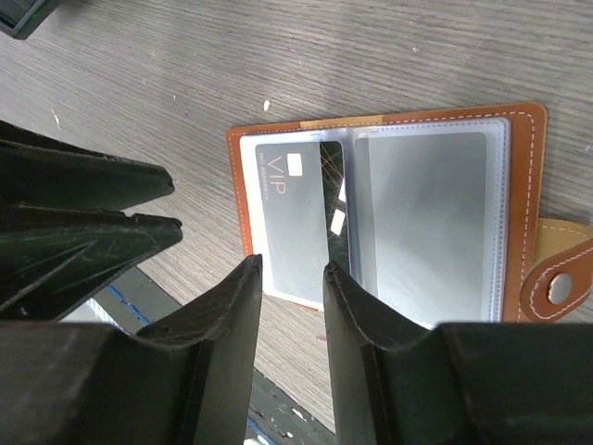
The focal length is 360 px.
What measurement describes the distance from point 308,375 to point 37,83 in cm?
37.7

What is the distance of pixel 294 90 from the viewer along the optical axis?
0.591ft

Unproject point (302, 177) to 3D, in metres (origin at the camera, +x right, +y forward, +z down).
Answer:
(0.002, 0.177, -0.022)

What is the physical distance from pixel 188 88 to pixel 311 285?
143 millimetres

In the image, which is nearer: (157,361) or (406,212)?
(157,361)

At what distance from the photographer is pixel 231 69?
7.91 inches

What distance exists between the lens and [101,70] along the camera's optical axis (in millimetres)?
280

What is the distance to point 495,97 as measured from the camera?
130 mm

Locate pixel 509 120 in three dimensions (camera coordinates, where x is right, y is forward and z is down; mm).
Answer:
(74, 126, -36)

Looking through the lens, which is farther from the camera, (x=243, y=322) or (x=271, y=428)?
(x=271, y=428)

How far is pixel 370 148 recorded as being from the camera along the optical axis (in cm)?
15.6

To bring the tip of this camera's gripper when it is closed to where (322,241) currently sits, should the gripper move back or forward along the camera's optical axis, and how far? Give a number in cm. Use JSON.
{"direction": "forward", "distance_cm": 3.1}

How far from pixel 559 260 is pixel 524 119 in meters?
0.053

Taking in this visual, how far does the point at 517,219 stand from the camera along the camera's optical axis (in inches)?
5.22

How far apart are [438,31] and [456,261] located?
8.9 cm

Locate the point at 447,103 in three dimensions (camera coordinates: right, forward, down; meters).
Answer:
(0.058, 0.140, -0.046)

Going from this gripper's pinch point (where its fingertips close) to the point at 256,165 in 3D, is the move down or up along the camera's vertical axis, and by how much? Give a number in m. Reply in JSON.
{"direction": "up", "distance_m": 0.048}

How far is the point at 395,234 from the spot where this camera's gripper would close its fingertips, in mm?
49

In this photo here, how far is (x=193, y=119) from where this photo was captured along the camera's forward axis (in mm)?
232

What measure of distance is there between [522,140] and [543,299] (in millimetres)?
62

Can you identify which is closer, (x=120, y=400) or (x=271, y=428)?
(x=120, y=400)

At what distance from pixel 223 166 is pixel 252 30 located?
0.263 feet

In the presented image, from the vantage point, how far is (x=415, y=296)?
0.164 m

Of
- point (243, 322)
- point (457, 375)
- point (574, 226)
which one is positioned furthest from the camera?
point (574, 226)

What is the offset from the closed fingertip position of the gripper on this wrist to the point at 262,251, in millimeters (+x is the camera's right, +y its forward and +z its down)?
(-18, 65, -1)

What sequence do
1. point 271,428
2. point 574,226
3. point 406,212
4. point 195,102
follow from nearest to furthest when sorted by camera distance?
point 574,226
point 406,212
point 195,102
point 271,428

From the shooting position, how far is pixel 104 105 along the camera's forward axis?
29.3 cm
